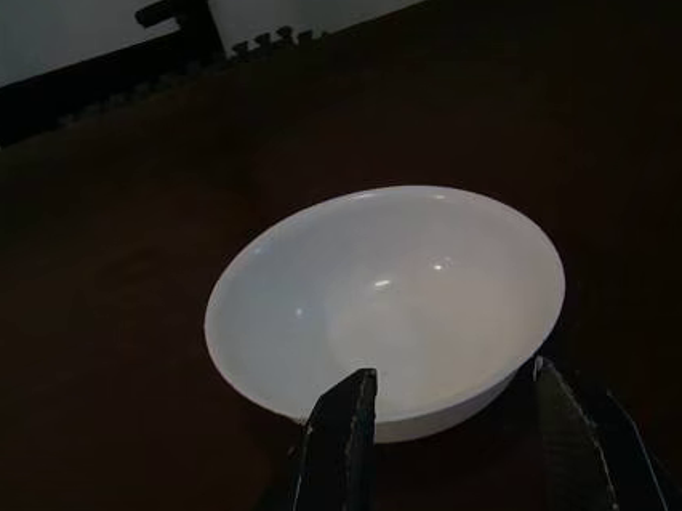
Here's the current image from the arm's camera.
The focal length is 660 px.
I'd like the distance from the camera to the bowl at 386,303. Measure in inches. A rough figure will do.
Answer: 12 inches.
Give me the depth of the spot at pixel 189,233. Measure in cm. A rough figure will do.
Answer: 39 centimetres.
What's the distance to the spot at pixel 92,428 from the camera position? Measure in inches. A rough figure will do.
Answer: 11 inches.
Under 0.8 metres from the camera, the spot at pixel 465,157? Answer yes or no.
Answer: Yes.
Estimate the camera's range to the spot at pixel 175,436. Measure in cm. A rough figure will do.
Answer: 26 centimetres.
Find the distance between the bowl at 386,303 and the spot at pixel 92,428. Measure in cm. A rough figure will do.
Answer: 14 centimetres.
